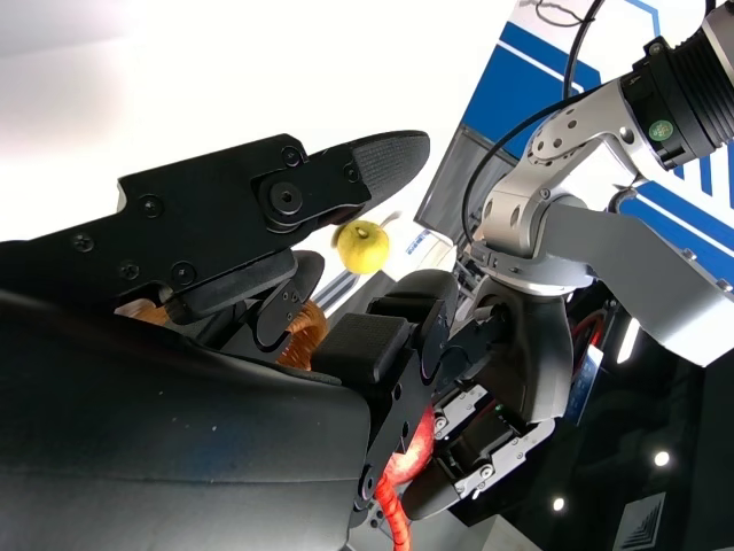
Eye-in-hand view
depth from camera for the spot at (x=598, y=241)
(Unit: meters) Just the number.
0.219

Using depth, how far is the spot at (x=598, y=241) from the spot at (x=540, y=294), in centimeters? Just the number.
6.8

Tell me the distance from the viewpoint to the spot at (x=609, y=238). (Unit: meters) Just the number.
0.213

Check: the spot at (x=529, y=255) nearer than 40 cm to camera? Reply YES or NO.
YES

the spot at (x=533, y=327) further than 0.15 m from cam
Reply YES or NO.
YES

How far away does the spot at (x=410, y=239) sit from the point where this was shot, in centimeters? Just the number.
55.7

